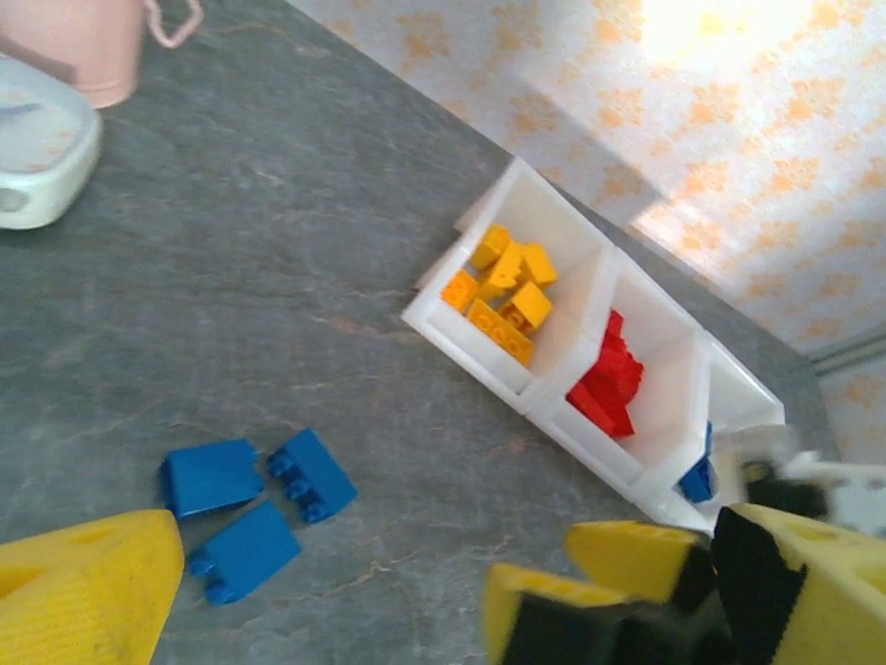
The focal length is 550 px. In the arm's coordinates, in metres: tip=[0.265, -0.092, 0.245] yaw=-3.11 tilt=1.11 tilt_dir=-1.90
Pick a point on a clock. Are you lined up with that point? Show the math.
Clock: pixel (50, 128)
Going straight down, the gripper lands at: (169, 616)
Offset right in the image ~ -0.125 m
Offset up in the image ~ 0.233 m
Image right, in the arm's axes = (cos(yaw), sin(yaw)) = (cos(-3.11), sin(-3.11)) = (-1.000, -0.032)
Image up, in the arm's axes = (-sin(yaw), cos(yaw)) = (0.032, -1.000)
Move = offset right * image right + offset up * image up = -0.125 * (-1.000, -0.032) + 0.233 * (0.032, -1.000) = (0.132, -0.229) m
New position = tip + move = (0.265, -0.092) + (0.132, -0.229) = (0.397, -0.321) m
Distance to move = sqrt(0.132**2 + (-0.229)**2) = 0.264 m
Lined up (within 0.02 m)? 0.264 >= 0.02, so no
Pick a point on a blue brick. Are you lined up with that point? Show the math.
Blue brick: pixel (319, 485)
Going straight down, the gripper lands at: (169, 616)
Offset right in the image ~ 0.056 m
Offset up in the image ~ 0.065 m
Image right, in the arm's axes = (cos(yaw), sin(yaw)) = (cos(-3.11), sin(-3.11)) = (-1.000, -0.032)
Image up, in the arm's axes = (-sin(yaw), cos(yaw)) = (0.032, -1.000)
Move = offset right * image right + offset up * image up = 0.056 * (-1.000, -0.032) + 0.065 * (0.032, -1.000) = (-0.054, -0.067) m
New position = tip + move = (0.265, -0.092) + (-0.054, -0.067) = (0.211, -0.159) m
Distance to move = sqrt((-0.054)**2 + (-0.067)**2) = 0.086 m
Lined up (within 0.02 m)? 0.086 >= 0.02, so no
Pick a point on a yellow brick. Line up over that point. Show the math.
Yellow brick: pixel (485, 317)
Going straight down, the gripper lands at: (169, 616)
Offset right in the image ~ 0.179 m
Offset up in the image ~ 0.217 m
Image right, in the arm's axes = (cos(yaw), sin(yaw)) = (cos(-3.11), sin(-3.11)) = (-1.000, -0.032)
Image up, in the arm's axes = (-sin(yaw), cos(yaw)) = (0.032, -1.000)
Move = offset right * image right + offset up * image up = 0.179 * (-1.000, -0.032) + 0.217 * (0.032, -1.000) = (-0.172, -0.223) m
New position = tip + move = (0.265, -0.092) + (-0.172, -0.223) = (0.093, -0.315) m
Distance to move = sqrt((-0.172)**2 + (-0.223)**2) = 0.282 m
Already lined up (within 0.02 m)? 0.282 >= 0.02, so no
